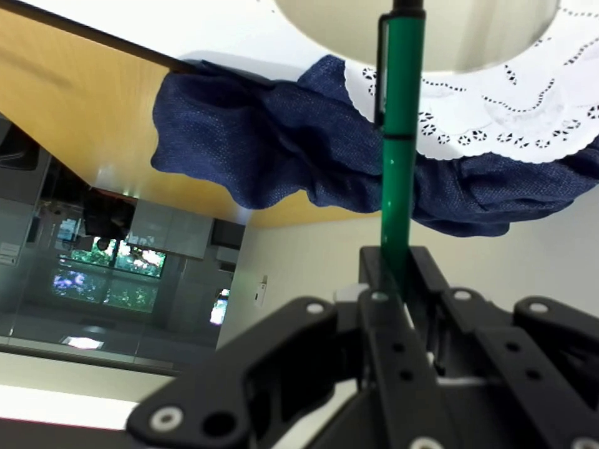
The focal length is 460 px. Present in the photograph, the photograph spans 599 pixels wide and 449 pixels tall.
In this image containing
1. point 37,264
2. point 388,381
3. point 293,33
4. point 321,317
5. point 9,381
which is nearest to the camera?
point 388,381

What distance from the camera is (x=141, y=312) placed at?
524.7cm

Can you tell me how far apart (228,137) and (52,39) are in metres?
0.250

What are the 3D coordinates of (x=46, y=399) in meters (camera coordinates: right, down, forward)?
(-2.165, 1.501, 3.970)

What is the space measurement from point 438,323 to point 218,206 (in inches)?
78.10

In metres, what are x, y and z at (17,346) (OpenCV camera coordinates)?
(-2.960, 1.285, 4.883)

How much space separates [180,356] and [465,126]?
17.929 ft

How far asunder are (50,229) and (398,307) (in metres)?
5.495

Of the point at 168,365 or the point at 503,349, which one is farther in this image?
the point at 168,365

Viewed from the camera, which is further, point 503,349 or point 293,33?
point 293,33

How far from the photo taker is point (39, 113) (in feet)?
3.145

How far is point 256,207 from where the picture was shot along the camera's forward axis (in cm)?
51.4

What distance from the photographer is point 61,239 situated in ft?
16.282

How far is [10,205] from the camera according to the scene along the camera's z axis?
4.780 metres

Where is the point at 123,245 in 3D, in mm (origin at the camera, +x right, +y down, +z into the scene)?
(-1952, 233, 5141)

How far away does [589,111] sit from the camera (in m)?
0.348

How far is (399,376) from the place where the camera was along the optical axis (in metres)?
0.088

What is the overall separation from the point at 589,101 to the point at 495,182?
171mm

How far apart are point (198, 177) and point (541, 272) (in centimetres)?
52.1

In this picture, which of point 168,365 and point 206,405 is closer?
point 206,405

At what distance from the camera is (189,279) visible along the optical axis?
534.9cm

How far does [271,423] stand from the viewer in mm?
104

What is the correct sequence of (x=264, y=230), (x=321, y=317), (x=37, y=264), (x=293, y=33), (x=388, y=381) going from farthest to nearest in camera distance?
(x=37, y=264), (x=264, y=230), (x=293, y=33), (x=321, y=317), (x=388, y=381)
